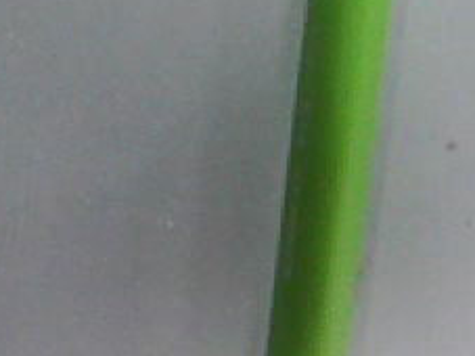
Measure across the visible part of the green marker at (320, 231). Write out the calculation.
Real size ≈ 1.6 cm
Endpoints: (283, 227), (364, 236)
Size in the image = √((364 − 283)² + (236 − 227)²) = 81 px
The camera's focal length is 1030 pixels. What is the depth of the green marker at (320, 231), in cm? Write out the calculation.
Distance from the camera = focal length × real size ÷ size in the image = 1030 × 1.6 ÷ 81 = 20.3 cm
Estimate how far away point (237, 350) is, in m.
0.21
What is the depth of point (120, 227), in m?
0.21
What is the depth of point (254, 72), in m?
0.21
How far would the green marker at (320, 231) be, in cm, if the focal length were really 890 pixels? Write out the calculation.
Distance from the camera = focal length × real size ÷ size in the image = 890 × 1.6 ÷ 81 = 17.6 cm
